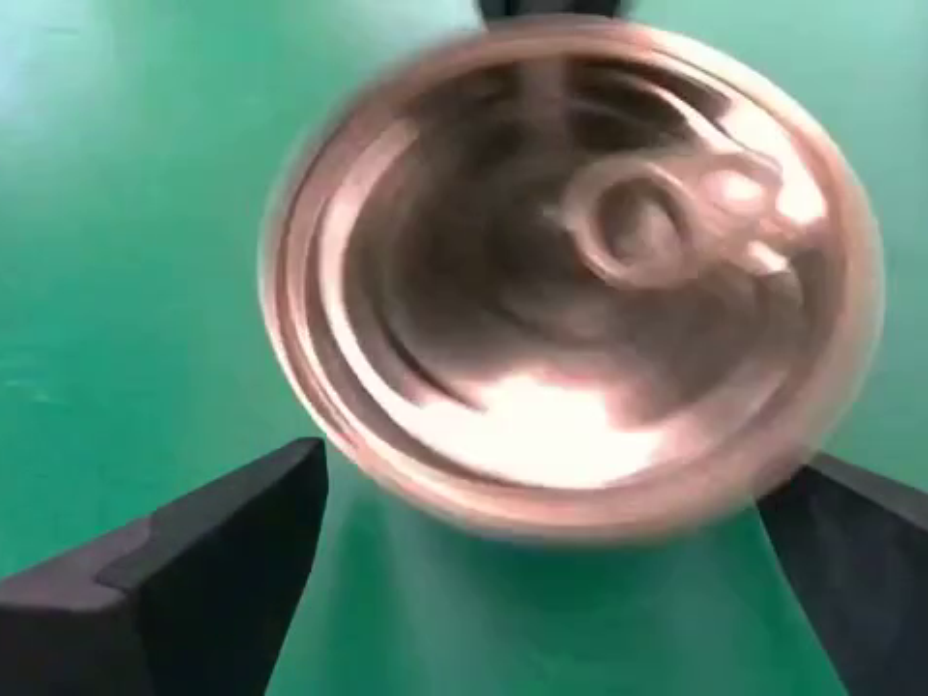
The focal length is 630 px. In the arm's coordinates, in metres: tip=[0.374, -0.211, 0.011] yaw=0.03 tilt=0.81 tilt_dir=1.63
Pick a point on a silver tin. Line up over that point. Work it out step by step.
Silver tin: at (579, 377)
Where the gripper would land: (544, 463)
Gap right in the image ≈ 0.004 m
Gap up in the image ≈ 0.006 m
Image right, in the arm's axes = (cos(yaw), sin(yaw)) = (cos(0.03), sin(0.03)) = (1.000, 0.030)
Image up, in the arm's axes = (-sin(yaw), cos(yaw)) = (-0.030, 1.000)
Move = gap right × image right + gap up × image up = 0.004 × (1.000, 0.030) + 0.006 × (-0.030, 1.000) = (0.004, 0.006) m
Goal = tip + move = (0.374, -0.211) + (0.004, 0.006) = (0.378, -0.205) m
Length of the move = √(0.004² + 0.006²) = 0.007 m
Lined up already (within 0.02 m)? 0.007 < 0.02, so yes
